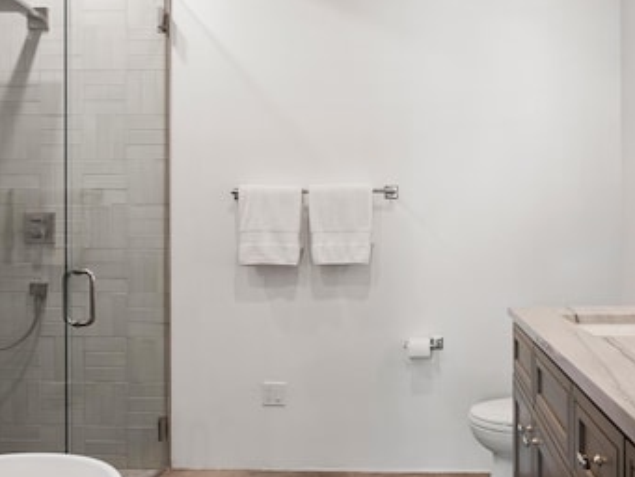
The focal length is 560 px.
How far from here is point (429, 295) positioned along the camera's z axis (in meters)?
2.54

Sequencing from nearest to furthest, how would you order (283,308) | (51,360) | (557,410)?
(557,410), (51,360), (283,308)

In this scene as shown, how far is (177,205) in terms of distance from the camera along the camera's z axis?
283cm

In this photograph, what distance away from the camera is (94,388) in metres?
2.44

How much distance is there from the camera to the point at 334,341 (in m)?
2.64

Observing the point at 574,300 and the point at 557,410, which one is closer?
the point at 557,410

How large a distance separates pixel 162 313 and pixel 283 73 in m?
1.24

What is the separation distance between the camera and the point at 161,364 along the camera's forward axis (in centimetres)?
276

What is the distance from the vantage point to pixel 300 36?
2705mm

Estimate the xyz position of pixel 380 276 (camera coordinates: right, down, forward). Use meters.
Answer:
(0.30, 0.18, 2.59)

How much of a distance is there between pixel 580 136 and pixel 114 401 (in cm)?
232

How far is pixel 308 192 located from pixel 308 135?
0.91 ft

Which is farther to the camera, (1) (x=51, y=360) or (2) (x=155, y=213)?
(2) (x=155, y=213)

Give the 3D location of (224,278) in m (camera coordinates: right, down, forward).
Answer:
(-0.41, 0.19, 2.76)

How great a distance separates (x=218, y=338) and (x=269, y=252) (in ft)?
1.60

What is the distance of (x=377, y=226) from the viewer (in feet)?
8.53

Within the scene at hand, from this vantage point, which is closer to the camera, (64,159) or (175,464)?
(64,159)

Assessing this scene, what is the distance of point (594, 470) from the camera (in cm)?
80

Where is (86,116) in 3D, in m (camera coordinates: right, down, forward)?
(-0.87, -0.47, 2.45)

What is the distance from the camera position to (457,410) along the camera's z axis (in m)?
2.49

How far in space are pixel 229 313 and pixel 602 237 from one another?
1.76 metres

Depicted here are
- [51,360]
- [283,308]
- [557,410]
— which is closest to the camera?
[557,410]

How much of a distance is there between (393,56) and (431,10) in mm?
273
